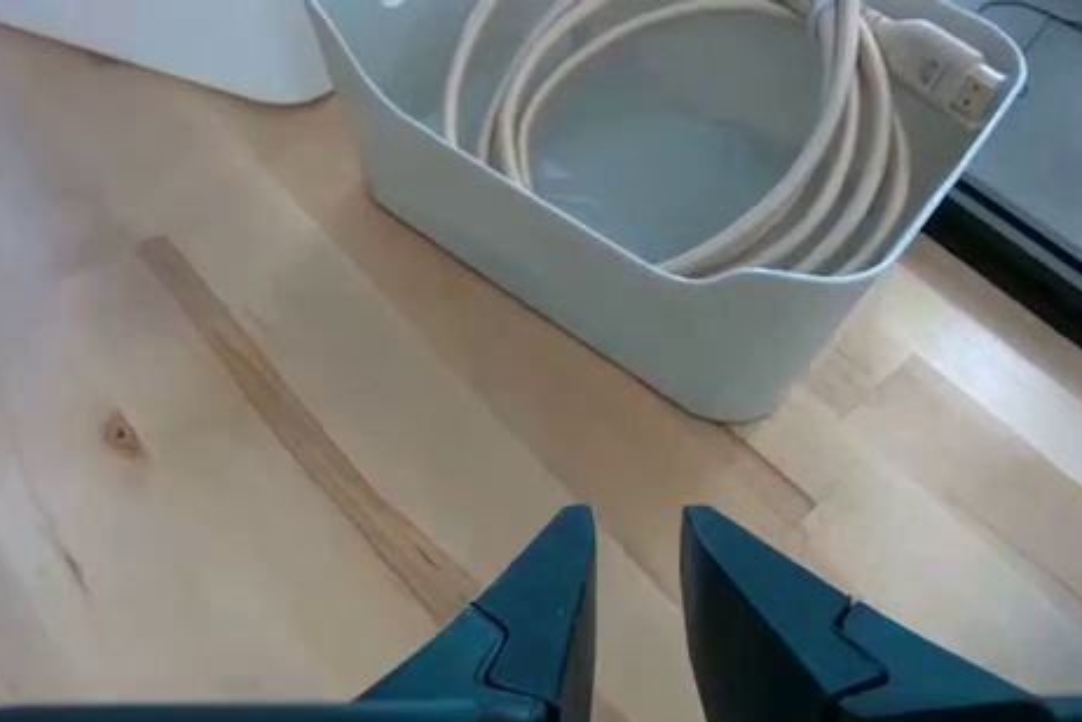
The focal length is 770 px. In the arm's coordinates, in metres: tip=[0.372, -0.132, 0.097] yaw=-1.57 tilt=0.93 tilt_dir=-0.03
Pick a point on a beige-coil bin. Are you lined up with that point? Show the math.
Beige-coil bin: pixel (654, 280)
Where the gripper would land, going straight down: (608, 711)
Offset right in the picture ≈ 0.010 m
Offset up in the picture ≈ 0.099 m
Picture right, in the arm's axes = (cos(yaw), sin(yaw)) = (cos(-1.57), sin(-1.57)) = (0.001, -1.000)
Picture up, in the arm's axes = (-sin(yaw), cos(yaw)) = (1.000, 0.001)
Move = offset right · picture right + offset up · picture up = 0.010 · (0.001, -1.000) + 0.099 · (1.000, 0.001) = (0.099, -0.010) m
Target = tip + move = (0.372, -0.132) + (0.099, -0.010) = (0.471, -0.142) m
Distance to move = √(0.099² + (-0.010)²) = 0.100 m
Lined up (within 0.02 m)? 0.100 ≥ 0.02, so no
